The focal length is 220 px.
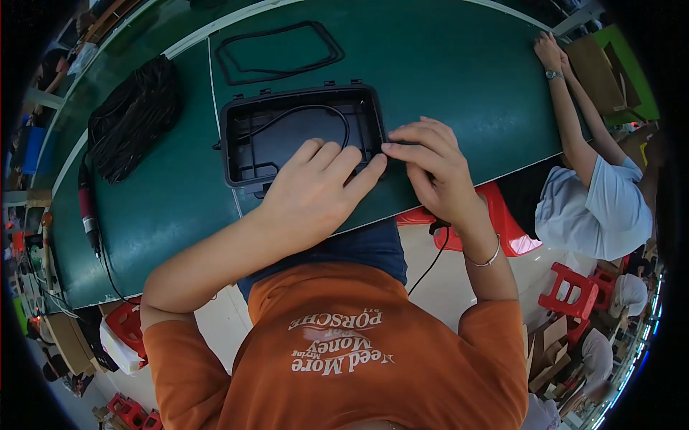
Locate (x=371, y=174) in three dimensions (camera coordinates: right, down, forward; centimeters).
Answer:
(3.2, -3.9, 20.4)

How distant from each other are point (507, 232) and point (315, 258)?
0.623 m

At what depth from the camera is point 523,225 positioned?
19.60 inches

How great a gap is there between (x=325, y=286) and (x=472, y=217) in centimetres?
23.5

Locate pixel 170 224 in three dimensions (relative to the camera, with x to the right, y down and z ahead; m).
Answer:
(-0.259, 0.014, 0.271)

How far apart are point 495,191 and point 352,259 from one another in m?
0.538

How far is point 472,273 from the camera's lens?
0.942 feet

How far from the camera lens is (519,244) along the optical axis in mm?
581

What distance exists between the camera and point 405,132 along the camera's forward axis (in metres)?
0.214

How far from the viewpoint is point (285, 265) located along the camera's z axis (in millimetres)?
438

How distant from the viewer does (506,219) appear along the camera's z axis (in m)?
0.562

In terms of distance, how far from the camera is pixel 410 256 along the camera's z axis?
1.050 metres

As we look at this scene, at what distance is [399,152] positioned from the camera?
21.2cm

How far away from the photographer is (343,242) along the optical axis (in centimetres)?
45.7

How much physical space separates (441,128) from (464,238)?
0.141 meters

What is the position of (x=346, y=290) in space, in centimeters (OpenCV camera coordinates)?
(1.4, 11.3, 32.0)
